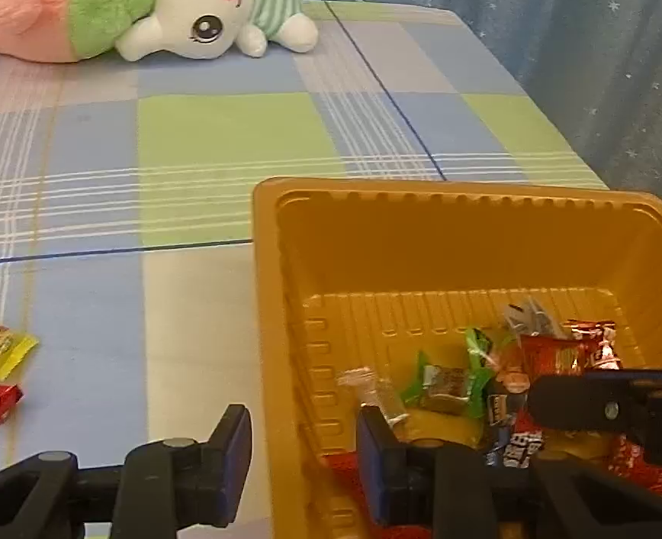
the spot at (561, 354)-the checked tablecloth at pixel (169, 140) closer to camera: The spot at (561, 354)
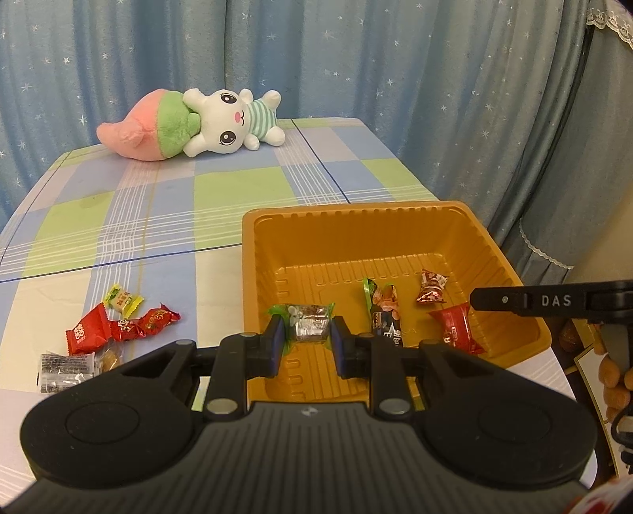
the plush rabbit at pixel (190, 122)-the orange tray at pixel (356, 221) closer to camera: The orange tray
